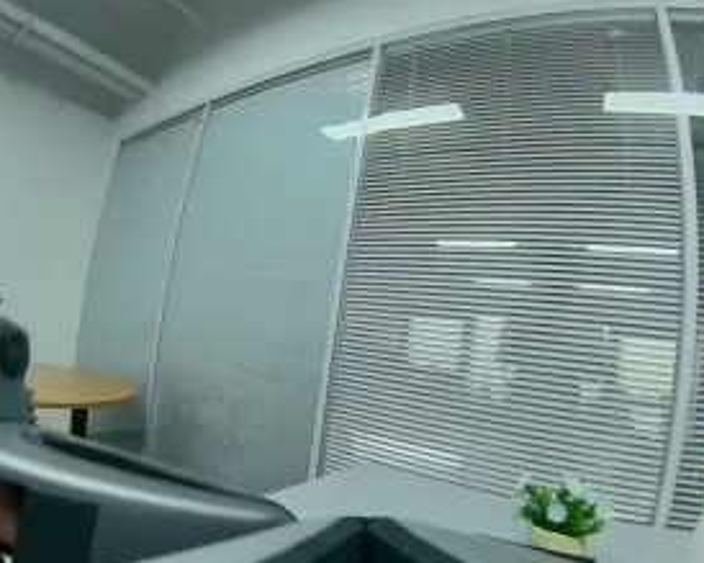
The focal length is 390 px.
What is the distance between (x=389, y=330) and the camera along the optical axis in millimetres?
1315

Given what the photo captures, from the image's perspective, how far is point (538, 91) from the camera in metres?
1.229

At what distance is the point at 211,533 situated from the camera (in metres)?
0.079

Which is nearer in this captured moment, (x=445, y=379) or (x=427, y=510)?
(x=427, y=510)

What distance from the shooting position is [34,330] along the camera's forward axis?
236.6cm

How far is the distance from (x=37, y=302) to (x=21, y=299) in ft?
0.371

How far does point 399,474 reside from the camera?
3.710 ft

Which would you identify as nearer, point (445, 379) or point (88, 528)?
point (88, 528)

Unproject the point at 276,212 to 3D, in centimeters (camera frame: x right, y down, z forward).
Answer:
(-33.9, -31.3, 173.3)

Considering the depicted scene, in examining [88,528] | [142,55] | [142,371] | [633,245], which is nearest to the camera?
[88,528]

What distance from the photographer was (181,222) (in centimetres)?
211.5

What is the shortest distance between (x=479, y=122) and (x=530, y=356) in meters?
0.835

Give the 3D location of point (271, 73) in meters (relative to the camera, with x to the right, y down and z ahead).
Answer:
(-0.435, -1.119, 1.977)

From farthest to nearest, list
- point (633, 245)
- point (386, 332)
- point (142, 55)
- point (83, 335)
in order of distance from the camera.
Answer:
point (142, 55) > point (83, 335) > point (386, 332) > point (633, 245)

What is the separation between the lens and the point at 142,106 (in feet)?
9.192

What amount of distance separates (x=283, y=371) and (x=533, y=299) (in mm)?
967

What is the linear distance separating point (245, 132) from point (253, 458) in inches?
63.52

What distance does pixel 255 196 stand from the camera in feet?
5.995

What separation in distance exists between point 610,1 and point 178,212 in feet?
7.464

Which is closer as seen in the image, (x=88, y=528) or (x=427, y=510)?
(x=88, y=528)

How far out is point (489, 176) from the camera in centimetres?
125.3

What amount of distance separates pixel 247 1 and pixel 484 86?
78.06 inches

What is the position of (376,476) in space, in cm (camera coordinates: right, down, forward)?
(7.0, 58.2, 107.0)
